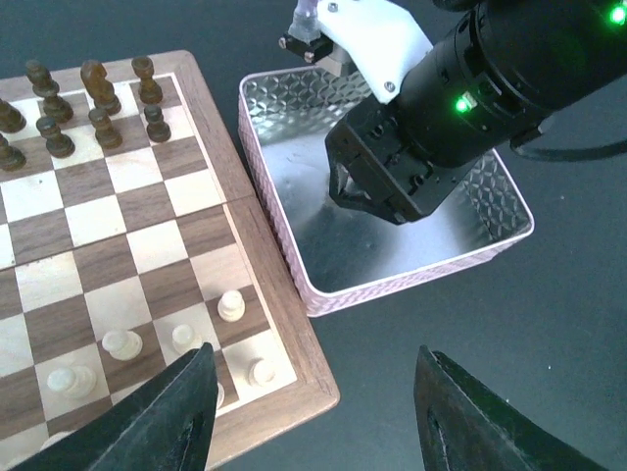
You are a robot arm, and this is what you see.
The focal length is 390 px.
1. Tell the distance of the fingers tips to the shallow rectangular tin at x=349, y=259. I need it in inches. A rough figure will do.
7
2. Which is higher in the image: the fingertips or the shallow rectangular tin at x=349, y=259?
the shallow rectangular tin at x=349, y=259
